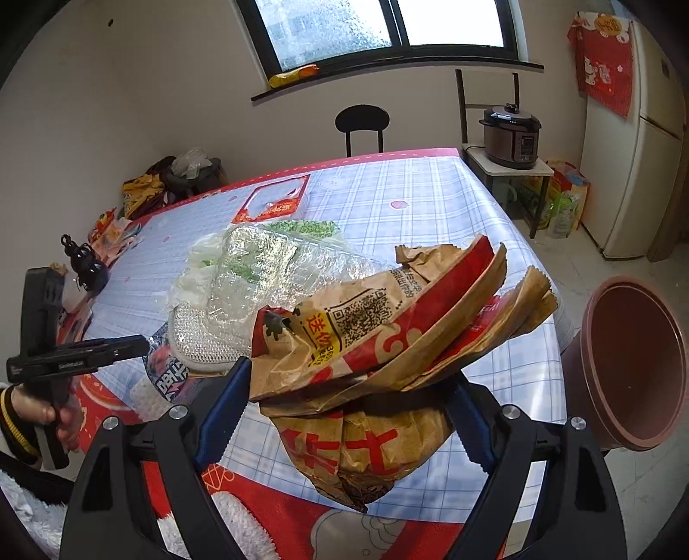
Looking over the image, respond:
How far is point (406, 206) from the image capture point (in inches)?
15.93

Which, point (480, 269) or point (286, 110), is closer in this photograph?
point (480, 269)

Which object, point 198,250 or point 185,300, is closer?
point 185,300

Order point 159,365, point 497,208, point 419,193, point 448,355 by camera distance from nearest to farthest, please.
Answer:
point 448,355 < point 159,365 < point 497,208 < point 419,193

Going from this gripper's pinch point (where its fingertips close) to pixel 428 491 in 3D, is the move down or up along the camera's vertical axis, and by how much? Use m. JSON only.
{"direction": "down", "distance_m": 0.129}

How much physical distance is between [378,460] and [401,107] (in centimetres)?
144.7

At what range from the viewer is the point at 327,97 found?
1.092 metres

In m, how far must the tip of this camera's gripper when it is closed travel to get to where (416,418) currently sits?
0.048

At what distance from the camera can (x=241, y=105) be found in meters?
1.111

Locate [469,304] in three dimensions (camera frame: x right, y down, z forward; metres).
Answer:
(0.040, 0.005, 0.077)

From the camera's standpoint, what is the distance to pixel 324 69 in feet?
3.388

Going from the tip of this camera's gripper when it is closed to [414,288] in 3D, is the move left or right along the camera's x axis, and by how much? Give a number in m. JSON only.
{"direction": "right", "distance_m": 0.024}

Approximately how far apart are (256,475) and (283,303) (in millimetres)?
174

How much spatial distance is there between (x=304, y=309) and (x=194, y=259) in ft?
0.722

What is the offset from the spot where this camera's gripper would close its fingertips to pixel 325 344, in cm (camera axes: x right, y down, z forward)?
(-0.7, -1.6, -3.8)

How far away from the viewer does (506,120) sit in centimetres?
78.4

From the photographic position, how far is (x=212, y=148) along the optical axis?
1.289 m

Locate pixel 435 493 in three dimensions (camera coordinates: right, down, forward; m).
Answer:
(0.074, 0.166, 0.155)

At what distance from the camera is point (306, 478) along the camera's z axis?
19.1cm

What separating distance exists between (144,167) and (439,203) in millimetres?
1694

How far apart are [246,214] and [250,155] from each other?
1161 millimetres

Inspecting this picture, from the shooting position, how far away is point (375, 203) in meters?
0.433

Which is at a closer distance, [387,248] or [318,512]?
[318,512]

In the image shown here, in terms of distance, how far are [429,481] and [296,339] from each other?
17.8 centimetres

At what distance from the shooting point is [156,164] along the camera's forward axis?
3.851 feet

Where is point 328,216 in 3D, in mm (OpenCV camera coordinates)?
(-24, -119, 441)

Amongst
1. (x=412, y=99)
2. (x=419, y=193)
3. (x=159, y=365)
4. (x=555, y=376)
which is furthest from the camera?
(x=412, y=99)
